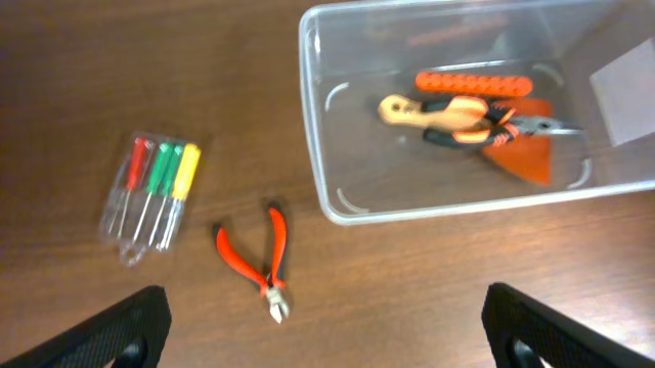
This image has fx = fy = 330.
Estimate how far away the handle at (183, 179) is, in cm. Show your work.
Physical span ≈ 5.7 cm
Edge pixels: (178, 200), (194, 145)
Span in the image = √((194 − 178)² + (200 − 145)²) = 57 px
Depth = focal length × physical span ÷ span in the image = 330 × 5.7 ÷ 57 = 33.0 cm
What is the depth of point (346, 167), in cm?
34.8
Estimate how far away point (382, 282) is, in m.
0.320
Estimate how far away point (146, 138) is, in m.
0.343
